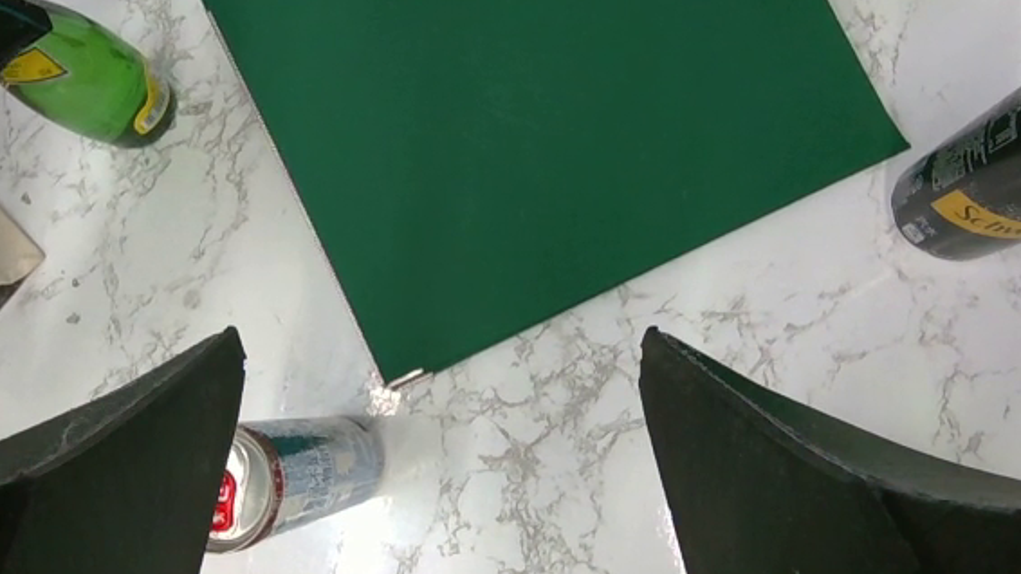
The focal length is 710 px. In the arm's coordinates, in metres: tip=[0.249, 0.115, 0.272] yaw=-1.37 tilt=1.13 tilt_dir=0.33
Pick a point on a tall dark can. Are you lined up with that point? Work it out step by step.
Tall dark can: pixel (962, 201)
Going straight down, the gripper lands at: (564, 398)
Gap right in the image ≈ 0.180 m
Gap up in the image ≈ 0.077 m
Image right, in the arm's axes = (cos(yaw), sin(yaw)) = (cos(-1.37), sin(-1.37)) = (0.199, -0.980)
Image up, in the arm's axes = (-sin(yaw), cos(yaw)) = (0.980, 0.199)
Move = gap right · image right + gap up · image up = 0.180 · (0.199, -0.980) + 0.077 · (0.980, 0.199) = (0.111, -0.161) m
New position = tip + move = (0.249, 0.115) + (0.111, -0.161) = (0.360, -0.046) m
Length of the move = √(0.111² + (-0.161)²) = 0.196 m
Lined up (within 0.02 m)? 0.196 ≥ 0.02, so no
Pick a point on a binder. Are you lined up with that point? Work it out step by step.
Binder: pixel (542, 53)
Going straight down, the gripper lands at: (564, 398)
Gap right in the image ≈ 0.001 m
Gap up in the image ≈ 0.189 m
Image right, in the arm's axes = (cos(yaw), sin(yaw)) = (cos(-1.37), sin(-1.37)) = (0.199, -0.980)
Image up, in the arm's axes = (-sin(yaw), cos(yaw)) = (0.980, 0.199)
Move = gap right · image right + gap up · image up = 0.001 · (0.199, -0.980) + 0.189 · (0.980, 0.199) = (0.185, 0.037) m
New position = tip + move = (0.249, 0.115) + (0.185, 0.037) = (0.434, 0.152) m
Length of the move = √(0.185² + 0.037²) = 0.189 m
Lined up (within 0.02 m)? 0.189 ≥ 0.02, so no
